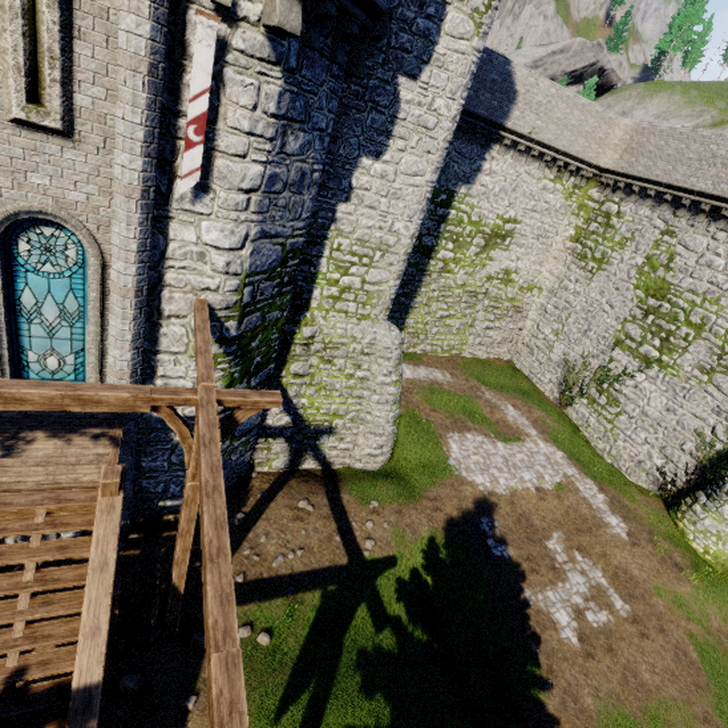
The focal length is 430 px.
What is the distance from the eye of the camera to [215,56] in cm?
724

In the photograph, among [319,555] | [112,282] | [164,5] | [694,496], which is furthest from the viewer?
[694,496]

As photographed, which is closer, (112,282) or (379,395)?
(112,282)

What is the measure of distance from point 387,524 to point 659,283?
1889cm

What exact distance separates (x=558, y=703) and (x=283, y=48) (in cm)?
1719

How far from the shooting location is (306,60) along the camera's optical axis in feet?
27.1

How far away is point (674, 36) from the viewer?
5984 cm

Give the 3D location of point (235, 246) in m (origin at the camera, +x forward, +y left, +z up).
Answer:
(9.19, 2.78, 2.56)

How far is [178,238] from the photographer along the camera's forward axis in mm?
8664

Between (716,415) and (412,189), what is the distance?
57.8 feet

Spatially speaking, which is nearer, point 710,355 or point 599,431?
point 710,355

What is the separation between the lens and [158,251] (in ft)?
28.5

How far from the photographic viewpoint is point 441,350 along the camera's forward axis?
27.2 metres

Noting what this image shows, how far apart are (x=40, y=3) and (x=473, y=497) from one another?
1801 centimetres

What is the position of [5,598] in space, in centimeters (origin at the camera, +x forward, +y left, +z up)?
(827, 679, -443)

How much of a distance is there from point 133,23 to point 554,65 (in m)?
65.4

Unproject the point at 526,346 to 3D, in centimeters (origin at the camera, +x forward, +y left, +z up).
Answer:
(2954, -1137, 129)

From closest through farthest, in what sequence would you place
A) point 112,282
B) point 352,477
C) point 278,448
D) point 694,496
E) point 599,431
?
point 112,282 → point 278,448 → point 352,477 → point 694,496 → point 599,431

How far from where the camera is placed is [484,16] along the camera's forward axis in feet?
36.9

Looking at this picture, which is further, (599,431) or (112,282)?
(599,431)

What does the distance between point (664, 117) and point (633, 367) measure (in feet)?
162

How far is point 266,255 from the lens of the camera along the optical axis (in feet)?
33.3

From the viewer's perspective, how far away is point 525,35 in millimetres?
69005
